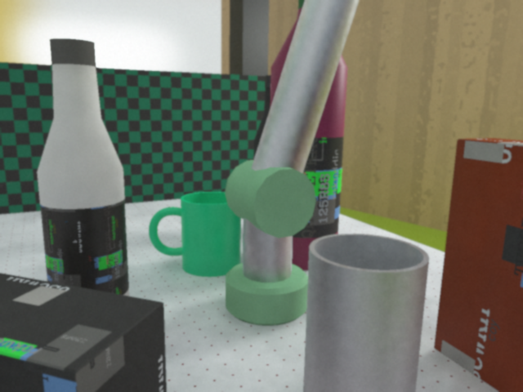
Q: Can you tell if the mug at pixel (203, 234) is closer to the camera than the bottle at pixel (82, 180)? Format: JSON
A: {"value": false}
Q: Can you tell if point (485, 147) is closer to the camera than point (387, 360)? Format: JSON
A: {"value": false}
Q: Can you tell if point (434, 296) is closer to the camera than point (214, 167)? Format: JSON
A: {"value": true}
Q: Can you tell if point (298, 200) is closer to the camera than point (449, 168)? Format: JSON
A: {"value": true}
